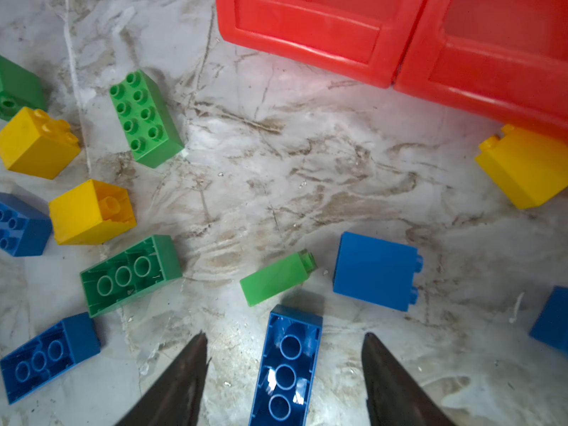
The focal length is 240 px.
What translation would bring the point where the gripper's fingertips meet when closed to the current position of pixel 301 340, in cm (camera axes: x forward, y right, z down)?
(4.7, 1.1, 2.1)

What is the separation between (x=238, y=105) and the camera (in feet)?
0.614

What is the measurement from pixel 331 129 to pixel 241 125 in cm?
6.9

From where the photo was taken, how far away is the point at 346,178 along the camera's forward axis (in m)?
0.165

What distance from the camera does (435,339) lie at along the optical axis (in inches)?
5.71

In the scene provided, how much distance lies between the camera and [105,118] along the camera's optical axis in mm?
212

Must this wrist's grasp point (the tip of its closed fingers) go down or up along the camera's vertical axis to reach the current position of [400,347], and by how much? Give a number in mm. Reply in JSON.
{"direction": "down", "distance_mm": 29}

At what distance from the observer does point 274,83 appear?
0.183m

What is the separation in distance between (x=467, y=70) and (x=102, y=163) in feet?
0.880

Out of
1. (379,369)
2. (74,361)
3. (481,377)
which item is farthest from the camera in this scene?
(74,361)

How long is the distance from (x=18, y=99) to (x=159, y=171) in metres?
0.144

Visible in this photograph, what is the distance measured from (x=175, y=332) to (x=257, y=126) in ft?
0.517

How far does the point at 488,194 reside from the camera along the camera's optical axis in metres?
0.147

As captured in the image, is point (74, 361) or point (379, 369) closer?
point (379, 369)

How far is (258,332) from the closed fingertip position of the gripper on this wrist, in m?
0.079

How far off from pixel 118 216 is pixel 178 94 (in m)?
0.104

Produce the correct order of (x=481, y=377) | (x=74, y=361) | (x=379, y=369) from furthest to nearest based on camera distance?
(x=74, y=361), (x=481, y=377), (x=379, y=369)

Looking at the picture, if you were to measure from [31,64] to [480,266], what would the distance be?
1.370 ft

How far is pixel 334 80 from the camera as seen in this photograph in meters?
0.174

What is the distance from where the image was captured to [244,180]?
18.0 centimetres

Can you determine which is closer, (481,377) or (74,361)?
(481,377)

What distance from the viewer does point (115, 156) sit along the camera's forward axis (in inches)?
8.11

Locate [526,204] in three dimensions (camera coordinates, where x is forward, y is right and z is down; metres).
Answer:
(0.136, 0.139, -0.005)

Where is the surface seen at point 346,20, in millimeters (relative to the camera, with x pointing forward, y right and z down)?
(130, 35, -100)

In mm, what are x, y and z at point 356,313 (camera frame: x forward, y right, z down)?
(156, 47, 61)

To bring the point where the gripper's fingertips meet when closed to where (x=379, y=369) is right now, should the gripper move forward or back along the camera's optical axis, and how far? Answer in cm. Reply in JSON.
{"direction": "back", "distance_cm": 1.8}
